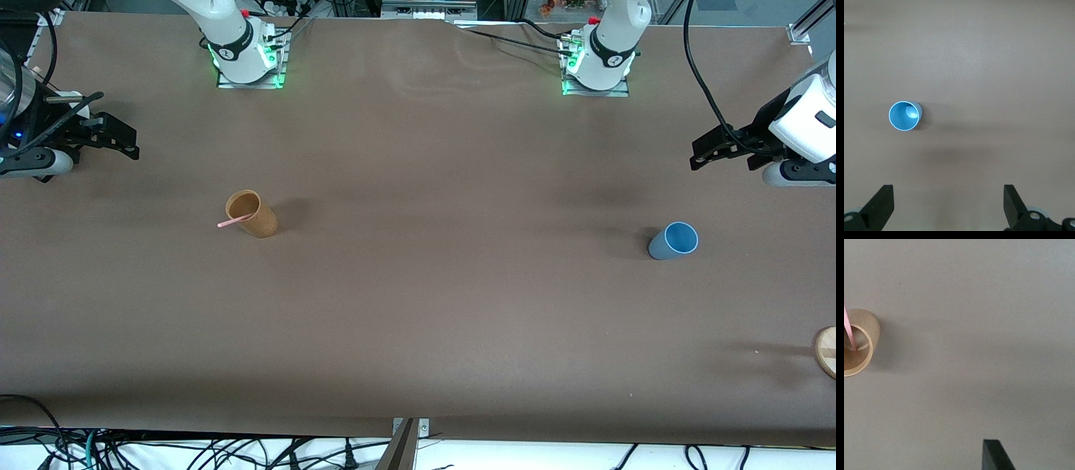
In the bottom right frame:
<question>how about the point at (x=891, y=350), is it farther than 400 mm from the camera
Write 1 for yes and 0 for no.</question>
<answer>1</answer>
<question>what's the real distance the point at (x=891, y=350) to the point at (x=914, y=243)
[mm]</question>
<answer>191 mm.</answer>
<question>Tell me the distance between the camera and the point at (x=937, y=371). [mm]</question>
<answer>607 mm.</answer>
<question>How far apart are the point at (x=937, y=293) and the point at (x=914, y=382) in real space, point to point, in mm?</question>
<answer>169 mm.</answer>
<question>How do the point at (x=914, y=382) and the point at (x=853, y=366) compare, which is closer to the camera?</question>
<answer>The point at (x=853, y=366).</answer>
